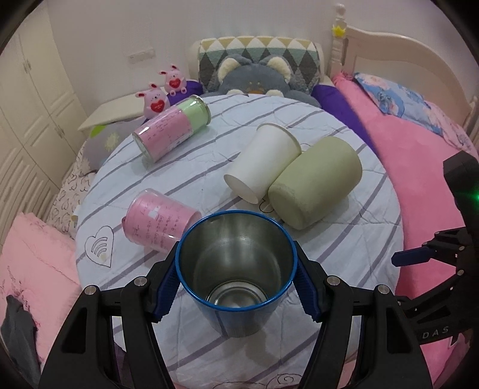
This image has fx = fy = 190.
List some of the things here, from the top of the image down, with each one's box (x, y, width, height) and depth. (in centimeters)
1. green patterned pillow: [198, 36, 122, 57], 71.4 cm
2. gray plush toy: [202, 54, 118, 53], 74.0 cm
3. pink pig figurine: [159, 64, 28, 32], 73.1 cm
4. pink pig figurine: [135, 83, 35, 36], 58.9 cm
5. white paper cup: [224, 123, 77, 81], 20.6 cm
6. green cup: [268, 136, 94, 94], 16.9 cm
7. pink cup: [122, 189, 79, 64], 16.6 cm

